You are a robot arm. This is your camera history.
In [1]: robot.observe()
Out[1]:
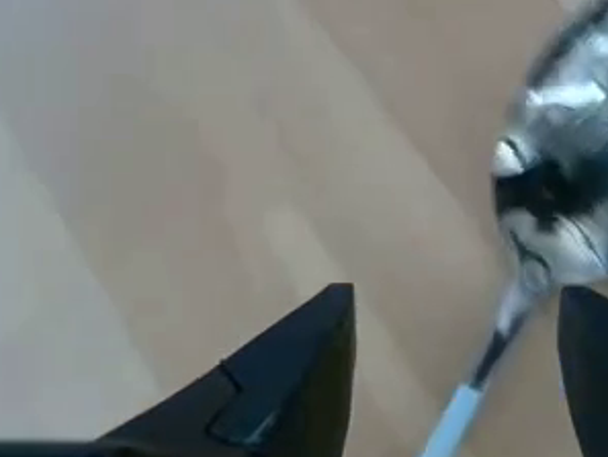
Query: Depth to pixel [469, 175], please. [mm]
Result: 151 mm
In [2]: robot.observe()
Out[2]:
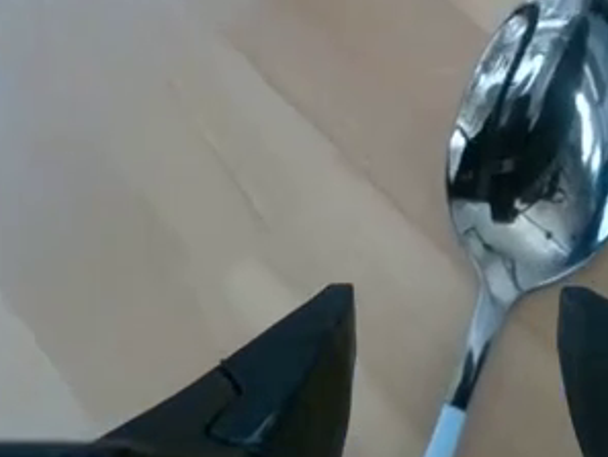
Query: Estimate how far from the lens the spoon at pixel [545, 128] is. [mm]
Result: 126 mm
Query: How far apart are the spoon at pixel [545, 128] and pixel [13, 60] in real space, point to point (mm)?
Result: 167 mm
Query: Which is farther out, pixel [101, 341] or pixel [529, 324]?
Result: pixel [101, 341]
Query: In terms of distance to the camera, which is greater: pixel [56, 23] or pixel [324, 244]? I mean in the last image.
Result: pixel [56, 23]
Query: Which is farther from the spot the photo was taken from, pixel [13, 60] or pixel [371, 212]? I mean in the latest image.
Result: pixel [13, 60]
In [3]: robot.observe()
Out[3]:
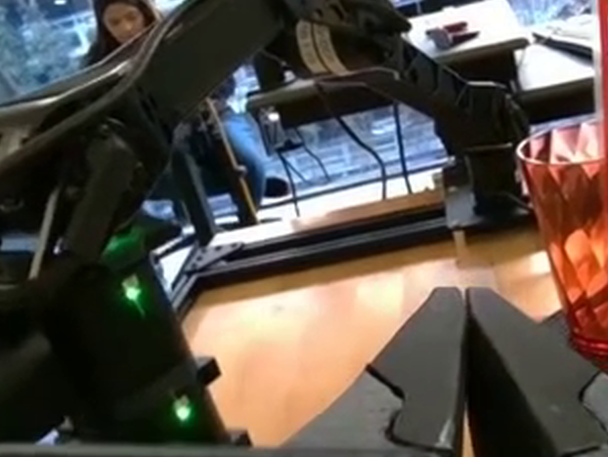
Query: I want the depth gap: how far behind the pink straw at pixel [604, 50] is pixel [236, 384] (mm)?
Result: 243 mm
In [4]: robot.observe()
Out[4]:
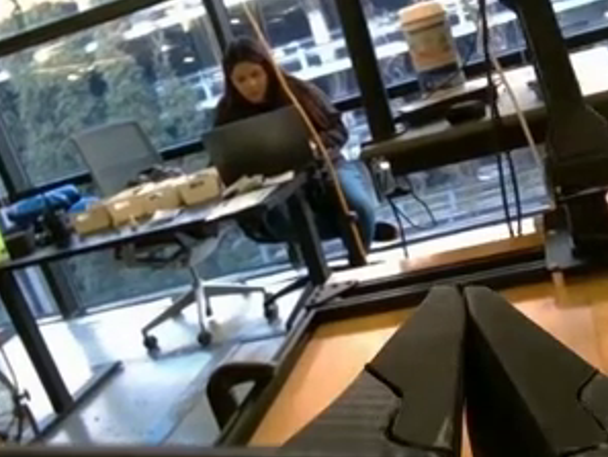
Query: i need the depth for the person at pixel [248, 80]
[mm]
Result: 2660 mm
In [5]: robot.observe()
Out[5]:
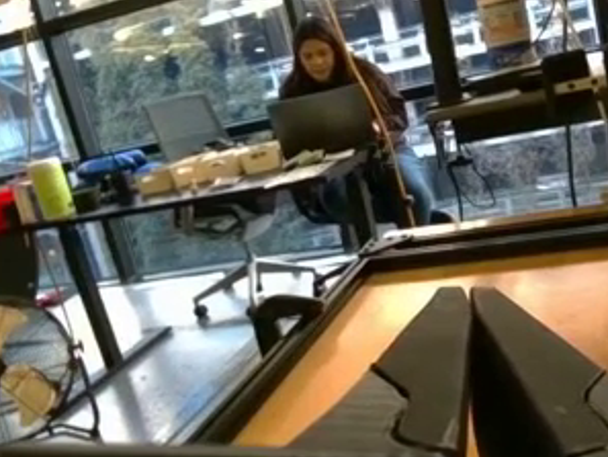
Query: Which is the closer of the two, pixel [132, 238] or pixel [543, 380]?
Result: pixel [543, 380]
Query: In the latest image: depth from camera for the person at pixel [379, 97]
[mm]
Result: 2527 mm
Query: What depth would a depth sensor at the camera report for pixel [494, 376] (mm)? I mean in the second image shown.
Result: 144 mm
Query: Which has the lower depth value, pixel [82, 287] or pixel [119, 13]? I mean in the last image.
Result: pixel [82, 287]
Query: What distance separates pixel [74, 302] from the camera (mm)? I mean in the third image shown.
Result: 280 mm
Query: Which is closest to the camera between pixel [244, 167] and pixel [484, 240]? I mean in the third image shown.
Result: pixel [484, 240]
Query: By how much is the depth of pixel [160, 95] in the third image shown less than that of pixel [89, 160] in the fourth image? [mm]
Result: 3274 mm
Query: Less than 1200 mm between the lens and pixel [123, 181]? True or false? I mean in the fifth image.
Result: false
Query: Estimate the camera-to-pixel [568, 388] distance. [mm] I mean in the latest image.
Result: 67 mm
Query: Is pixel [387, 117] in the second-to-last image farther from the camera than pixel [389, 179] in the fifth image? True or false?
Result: false
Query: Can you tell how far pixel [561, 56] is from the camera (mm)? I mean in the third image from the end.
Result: 1071 mm
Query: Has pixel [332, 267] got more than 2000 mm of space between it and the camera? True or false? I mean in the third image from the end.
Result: false
